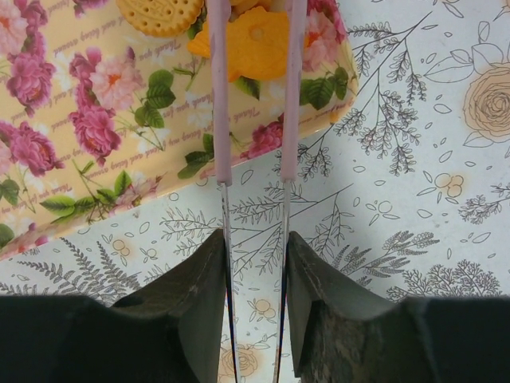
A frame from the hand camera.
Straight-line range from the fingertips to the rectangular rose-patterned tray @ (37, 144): 0.168 m.
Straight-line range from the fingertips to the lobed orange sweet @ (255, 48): 0.102 m.
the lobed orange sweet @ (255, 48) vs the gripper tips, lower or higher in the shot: Higher.
